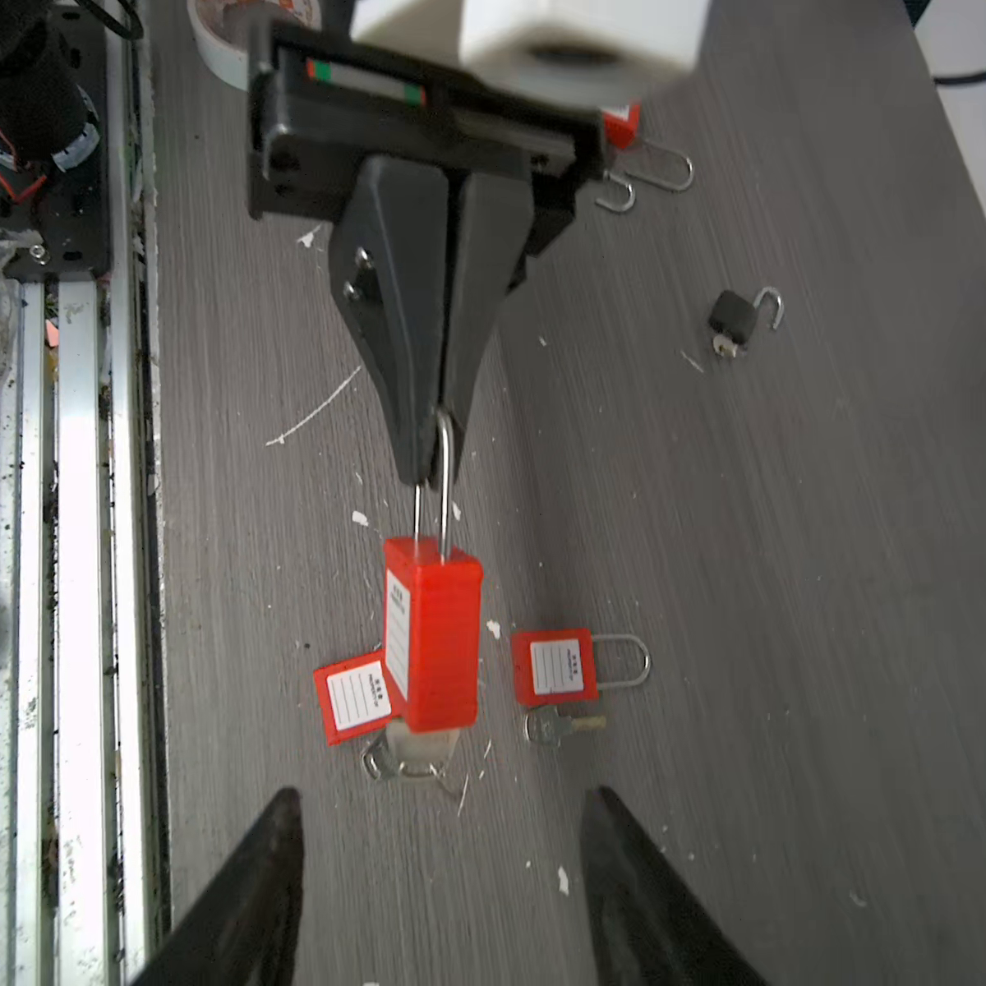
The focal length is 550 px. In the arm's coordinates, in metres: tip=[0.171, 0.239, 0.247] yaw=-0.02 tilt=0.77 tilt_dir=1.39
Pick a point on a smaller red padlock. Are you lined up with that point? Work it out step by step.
Smaller red padlock: pixel (552, 655)
Spot straight below the gripper: (383, 718)
Gap right in the image ≈ 0.098 m
Gap up in the image ≈ 0.030 m
Image right, in the arm's axes = (cos(yaw), sin(yaw)) = (cos(-0.02), sin(-0.02)) = (1.000, -0.020)
Image up, in the arm's axes = (-sin(yaw), cos(yaw)) = (0.020, 1.000)
Move = gap right × image right + gap up × image up = 0.098 × (1.000, -0.020) + 0.030 × (0.020, 1.000) = (0.099, 0.028) m
New position = tip + move = (0.171, 0.239) + (0.099, 0.028) = (0.270, 0.267) m
Distance to move = √(0.099² + 0.028²) = 0.103 m
Lined up (within 0.02 m)? 0.103 ≥ 0.02, so no
